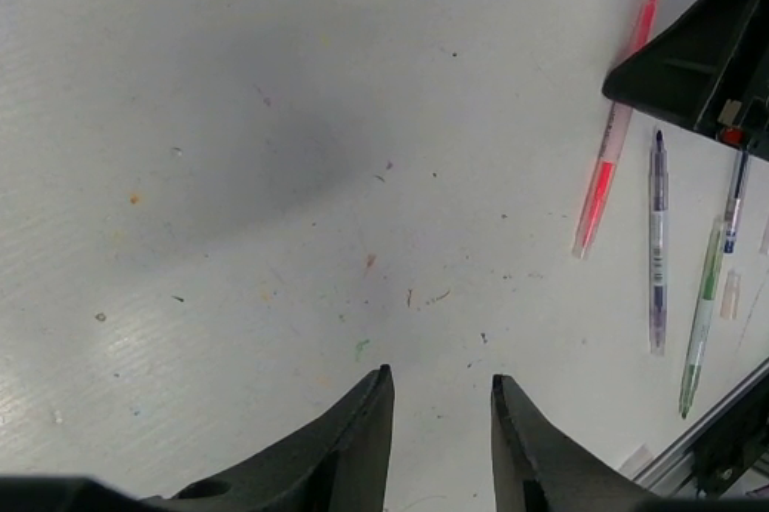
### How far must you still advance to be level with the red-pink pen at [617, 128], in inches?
7.7in along the approach axis.

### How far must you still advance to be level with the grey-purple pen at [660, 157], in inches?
7.9in along the approach axis.

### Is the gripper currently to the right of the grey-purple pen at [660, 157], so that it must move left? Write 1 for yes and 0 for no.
0

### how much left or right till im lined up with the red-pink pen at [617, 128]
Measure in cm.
Should be 8.5cm to the right.

